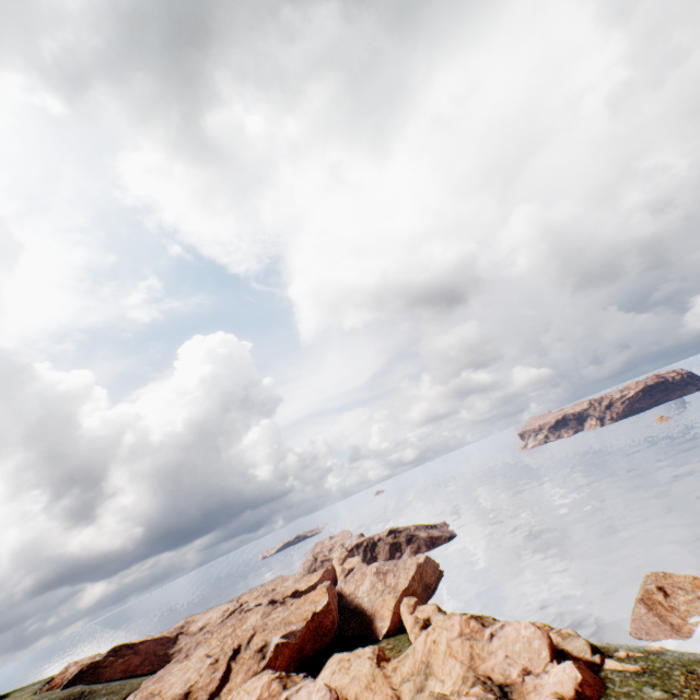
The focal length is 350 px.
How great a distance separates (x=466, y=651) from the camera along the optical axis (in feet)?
139

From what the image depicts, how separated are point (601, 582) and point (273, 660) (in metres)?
55.1

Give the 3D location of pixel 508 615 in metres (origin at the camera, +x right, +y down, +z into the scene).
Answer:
(27.25, 45.73, 60.34)

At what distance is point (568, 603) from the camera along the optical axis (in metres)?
56.7

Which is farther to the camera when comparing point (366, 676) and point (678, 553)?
point (678, 553)

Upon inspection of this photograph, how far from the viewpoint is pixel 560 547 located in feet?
251

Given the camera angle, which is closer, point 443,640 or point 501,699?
point 501,699

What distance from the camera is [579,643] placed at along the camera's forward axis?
42.1 metres

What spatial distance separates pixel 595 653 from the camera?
134 ft

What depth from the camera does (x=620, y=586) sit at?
5512cm

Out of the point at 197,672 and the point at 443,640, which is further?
the point at 197,672

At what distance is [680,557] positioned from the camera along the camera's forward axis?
2203 inches

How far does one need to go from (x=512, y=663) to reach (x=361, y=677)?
63.3 ft

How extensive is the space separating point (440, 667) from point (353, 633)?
1515 inches

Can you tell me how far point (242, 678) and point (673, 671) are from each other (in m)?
56.4

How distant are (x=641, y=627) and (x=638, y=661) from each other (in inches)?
309

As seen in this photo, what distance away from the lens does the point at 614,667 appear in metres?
38.0

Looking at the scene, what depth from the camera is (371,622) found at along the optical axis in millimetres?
72250

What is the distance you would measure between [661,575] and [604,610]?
9.67m

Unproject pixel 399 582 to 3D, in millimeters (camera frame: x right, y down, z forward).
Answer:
(11322, 52876, 79625)

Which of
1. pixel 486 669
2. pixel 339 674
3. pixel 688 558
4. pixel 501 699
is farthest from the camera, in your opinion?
pixel 688 558

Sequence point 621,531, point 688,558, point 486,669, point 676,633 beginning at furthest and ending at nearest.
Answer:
point 621,531, point 688,558, point 676,633, point 486,669

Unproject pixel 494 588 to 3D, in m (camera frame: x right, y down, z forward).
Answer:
(29.37, 48.44, 70.94)
